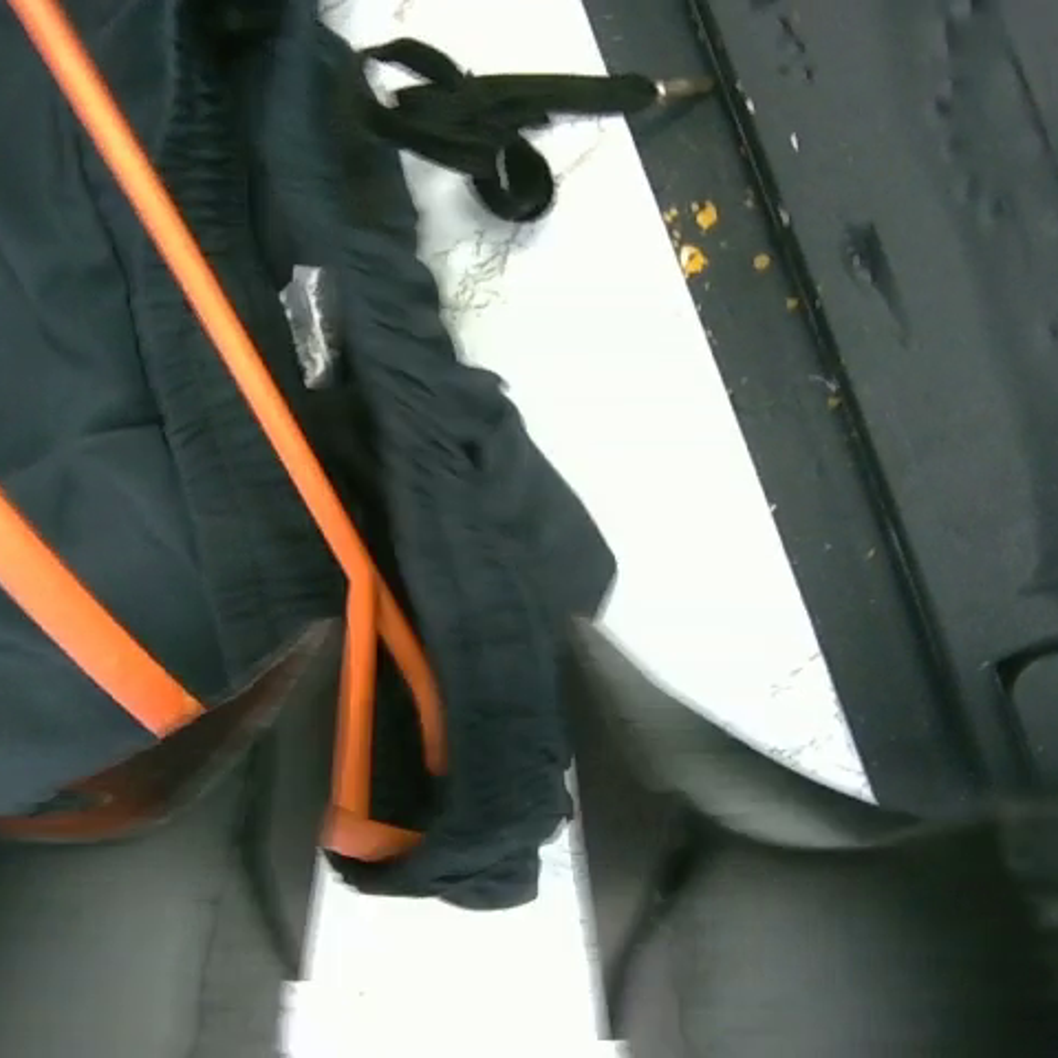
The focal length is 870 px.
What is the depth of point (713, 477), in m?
0.246
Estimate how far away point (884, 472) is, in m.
0.230
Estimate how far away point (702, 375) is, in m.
0.243
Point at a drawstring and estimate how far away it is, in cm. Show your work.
Pixel: (459, 120)
Edges: (514, 221), (534, 75)
Size in pixels = sqrt((534 - 514)^2 + (221 - 75)^2) = 147 px
Real size: about 4.0 cm
Depth = focal length * real size / size in pixels = 870 * 4.0 / 147 = 23.7 cm
